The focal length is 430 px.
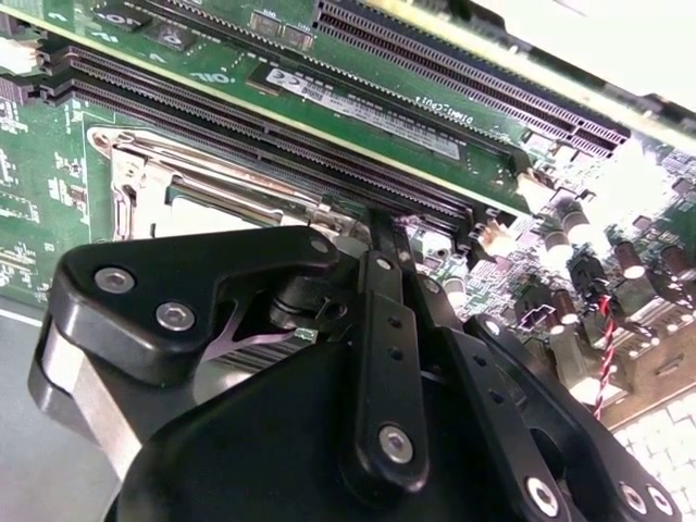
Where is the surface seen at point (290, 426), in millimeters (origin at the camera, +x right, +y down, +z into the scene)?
(-9, 26, 66)

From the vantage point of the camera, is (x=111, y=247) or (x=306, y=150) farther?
(x=306, y=150)

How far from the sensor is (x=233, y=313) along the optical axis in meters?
0.097

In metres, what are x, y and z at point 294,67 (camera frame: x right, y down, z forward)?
(-0.014, -0.052, 0.117)

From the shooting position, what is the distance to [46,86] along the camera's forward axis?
0.394ft

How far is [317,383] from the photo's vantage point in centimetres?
7.6

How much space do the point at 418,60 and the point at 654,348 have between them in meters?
0.135

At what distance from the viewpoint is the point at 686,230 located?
14.3cm

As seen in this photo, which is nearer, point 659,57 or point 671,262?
point 659,57

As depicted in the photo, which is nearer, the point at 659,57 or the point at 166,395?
the point at 659,57

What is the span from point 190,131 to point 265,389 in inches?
3.86

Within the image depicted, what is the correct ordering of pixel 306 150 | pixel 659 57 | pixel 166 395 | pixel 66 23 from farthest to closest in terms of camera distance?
pixel 306 150
pixel 66 23
pixel 166 395
pixel 659 57

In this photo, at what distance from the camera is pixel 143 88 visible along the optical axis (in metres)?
0.128

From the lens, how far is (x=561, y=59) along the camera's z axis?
0.051 meters

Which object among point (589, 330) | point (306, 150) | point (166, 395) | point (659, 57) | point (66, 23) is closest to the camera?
point (659, 57)

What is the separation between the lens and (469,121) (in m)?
0.127

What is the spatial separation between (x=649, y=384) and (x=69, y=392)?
17.8 centimetres

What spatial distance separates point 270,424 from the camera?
0.212 ft

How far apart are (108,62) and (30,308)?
0.156m

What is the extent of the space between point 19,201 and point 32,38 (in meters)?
0.082

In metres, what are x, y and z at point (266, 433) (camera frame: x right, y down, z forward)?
(-0.012, 0.026, 0.063)

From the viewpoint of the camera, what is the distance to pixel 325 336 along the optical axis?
0.106 meters

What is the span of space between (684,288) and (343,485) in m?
0.145
